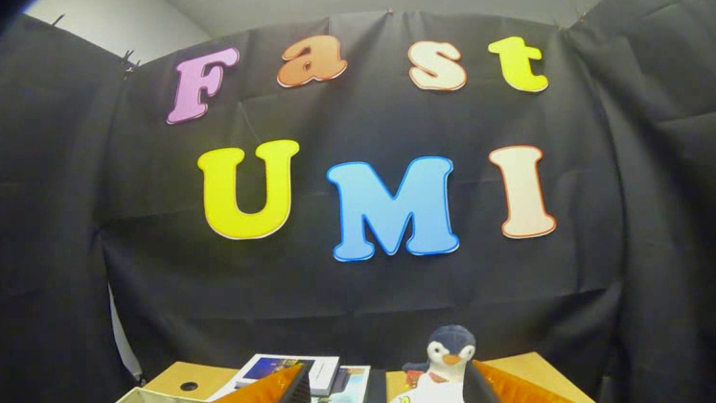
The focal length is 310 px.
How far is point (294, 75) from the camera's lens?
3.182ft

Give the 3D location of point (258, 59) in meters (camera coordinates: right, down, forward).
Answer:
(-0.366, -0.602, 0.995)

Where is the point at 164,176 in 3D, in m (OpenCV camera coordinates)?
(-0.672, -0.127, 0.948)

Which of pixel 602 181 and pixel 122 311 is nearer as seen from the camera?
pixel 602 181

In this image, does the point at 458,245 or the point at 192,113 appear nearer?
the point at 458,245

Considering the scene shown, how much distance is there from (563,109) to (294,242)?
965 millimetres

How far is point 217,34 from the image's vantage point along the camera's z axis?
3.563 feet

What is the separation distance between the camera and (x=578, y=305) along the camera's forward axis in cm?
69.0

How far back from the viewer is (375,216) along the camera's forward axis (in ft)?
2.85

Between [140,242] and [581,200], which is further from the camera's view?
[140,242]

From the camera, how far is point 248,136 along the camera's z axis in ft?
3.11

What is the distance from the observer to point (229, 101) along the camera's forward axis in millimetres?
976

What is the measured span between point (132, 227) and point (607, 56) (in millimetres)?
1775

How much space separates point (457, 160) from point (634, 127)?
1.952 feet

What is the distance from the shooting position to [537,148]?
2.710ft

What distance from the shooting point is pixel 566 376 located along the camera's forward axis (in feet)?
2.11

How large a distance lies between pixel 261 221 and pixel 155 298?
521 millimetres
